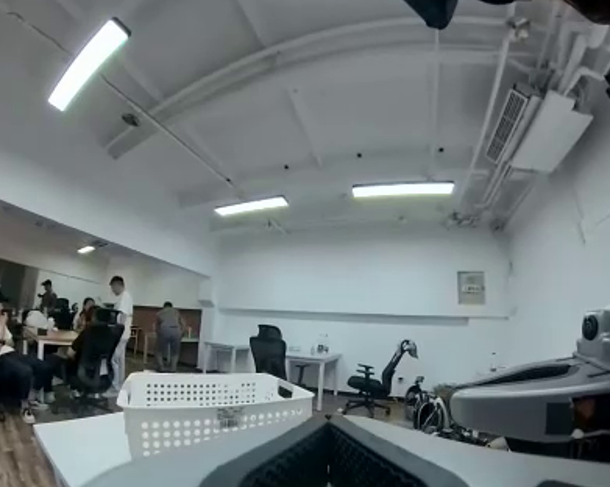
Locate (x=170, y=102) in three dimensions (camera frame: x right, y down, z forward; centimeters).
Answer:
(-159.1, -175.3, 258.4)

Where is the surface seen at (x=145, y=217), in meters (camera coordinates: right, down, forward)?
(-2.876, -0.575, 3.994)

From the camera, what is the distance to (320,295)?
437.2cm

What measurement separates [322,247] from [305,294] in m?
0.989

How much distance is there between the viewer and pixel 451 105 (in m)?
2.335

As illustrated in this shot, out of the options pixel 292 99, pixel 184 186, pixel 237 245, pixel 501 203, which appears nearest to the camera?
pixel 292 99

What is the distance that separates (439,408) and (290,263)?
12.068 feet

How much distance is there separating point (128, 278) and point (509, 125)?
905.7 centimetres

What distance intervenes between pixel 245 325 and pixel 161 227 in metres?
2.628

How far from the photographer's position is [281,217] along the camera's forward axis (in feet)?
16.022

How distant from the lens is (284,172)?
391.5cm

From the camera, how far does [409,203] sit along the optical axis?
3903 mm

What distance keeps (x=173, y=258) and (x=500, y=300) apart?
20.092 ft

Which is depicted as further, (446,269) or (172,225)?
(172,225)

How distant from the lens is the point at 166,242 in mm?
4373

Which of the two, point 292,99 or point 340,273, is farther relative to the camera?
point 340,273

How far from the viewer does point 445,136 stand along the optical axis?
274.5cm

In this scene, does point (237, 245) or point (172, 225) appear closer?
point (172, 225)

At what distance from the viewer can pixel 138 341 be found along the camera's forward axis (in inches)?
228.78

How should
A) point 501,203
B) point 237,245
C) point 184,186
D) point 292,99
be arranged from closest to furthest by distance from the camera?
point 292,99 < point 501,203 < point 184,186 < point 237,245

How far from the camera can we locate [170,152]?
11.784 feet

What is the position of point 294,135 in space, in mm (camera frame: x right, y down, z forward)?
(-159, -1491, 3236)

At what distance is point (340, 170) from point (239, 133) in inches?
61.74
